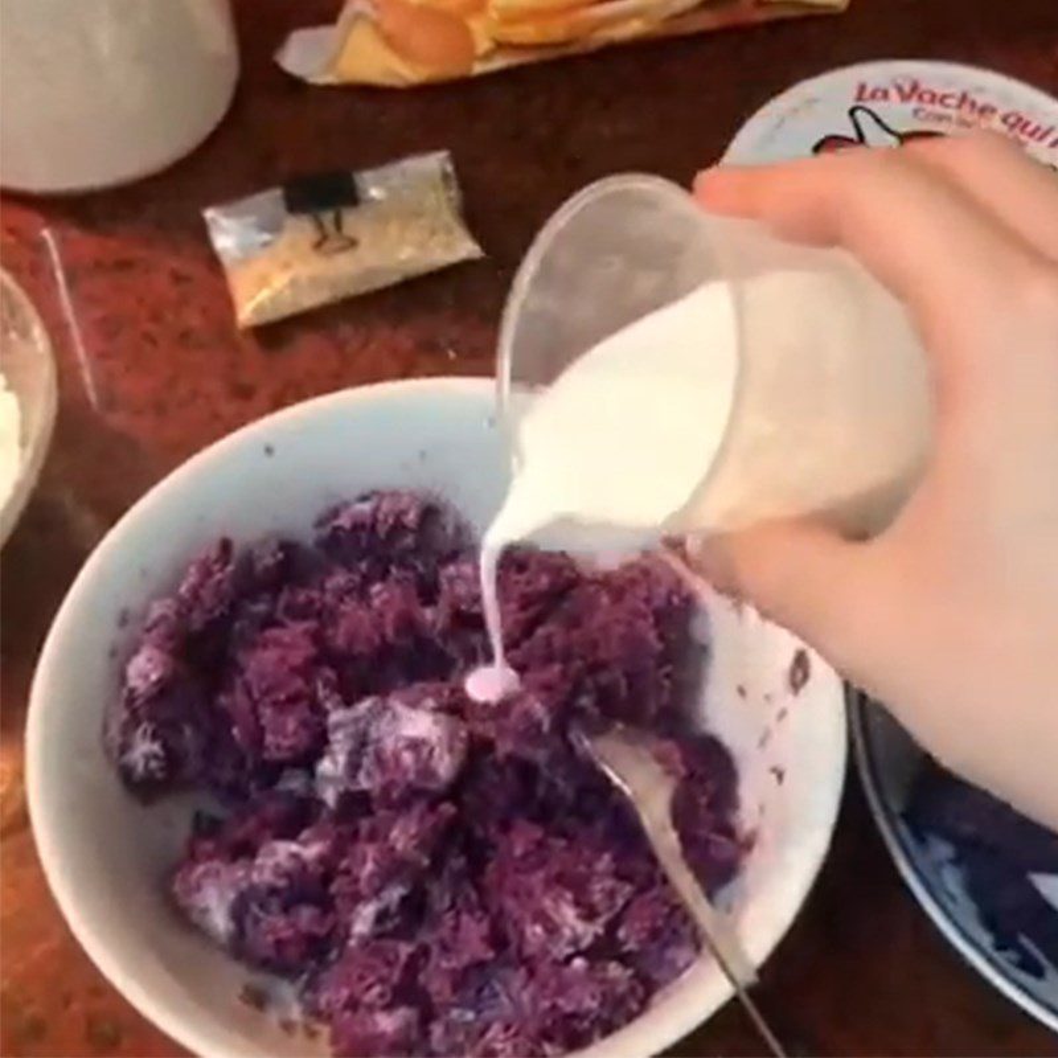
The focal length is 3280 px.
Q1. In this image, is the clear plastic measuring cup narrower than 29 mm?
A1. No

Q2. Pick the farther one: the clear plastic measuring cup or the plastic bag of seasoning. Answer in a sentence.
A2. The plastic bag of seasoning lies farther out.

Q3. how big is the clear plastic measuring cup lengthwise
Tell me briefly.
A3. Looks like 89 mm.

